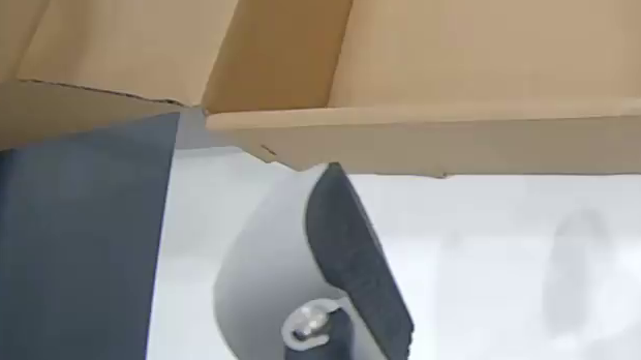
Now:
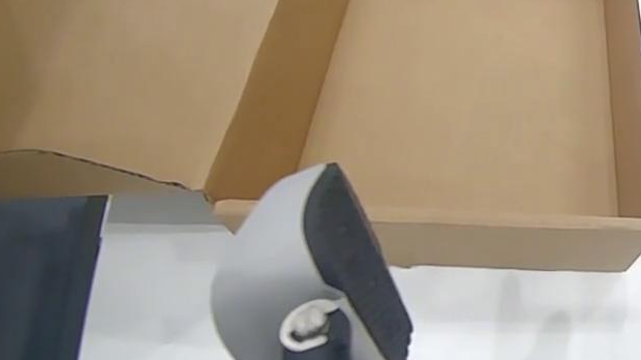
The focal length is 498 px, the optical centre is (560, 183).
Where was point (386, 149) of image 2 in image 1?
[421, 47]
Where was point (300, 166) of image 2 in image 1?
[332, 81]
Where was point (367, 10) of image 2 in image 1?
out of view
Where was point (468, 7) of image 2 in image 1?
out of view
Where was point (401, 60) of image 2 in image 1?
out of view
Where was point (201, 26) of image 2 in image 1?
out of view
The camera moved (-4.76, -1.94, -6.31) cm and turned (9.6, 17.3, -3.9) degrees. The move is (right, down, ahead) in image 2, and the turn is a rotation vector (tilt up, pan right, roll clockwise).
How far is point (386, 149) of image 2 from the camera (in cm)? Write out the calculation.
Same point in image 1: (421, 47)
Lens distortion: small
With the camera's turn undone = (421, 47) rotated by (-9.6, -17.3, 3.9) degrees = (255, 106)
Parallax in x = 255 - 386 = -131 px
Pixels from centre = 255 - 560 = -305 px
Depth = (focal length × move right - pixels from centre × move ahead) / parallax = (498 × (-4.76) - (-305) × (-6.31)) / (-131) = (-2370.48 - 1924.55) / (-131) = -4295.03 / (-131) = 32.8 cm
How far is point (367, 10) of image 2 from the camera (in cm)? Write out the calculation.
Same point in image 1: out of view, so can't triangulate
Depth by eye ≈ 38.4 cm
